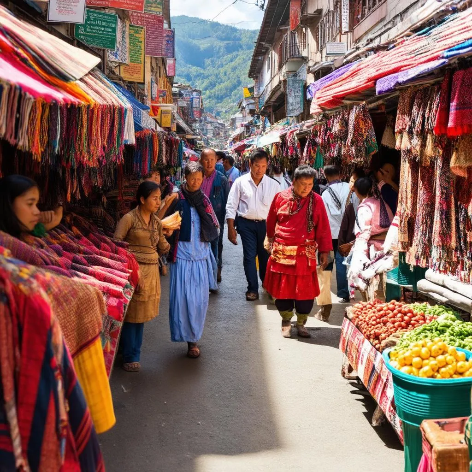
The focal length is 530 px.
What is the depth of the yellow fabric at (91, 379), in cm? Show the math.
Opposite edges: (86, 346), (103, 433)
Actual span ≈ 36.6 cm
Apparent span = √((103 − 86)² + (433 − 346)²) = 89 px
Depth = focal length × actual span / apparent span = 530 × 36.6 / 89 = 218.0 cm
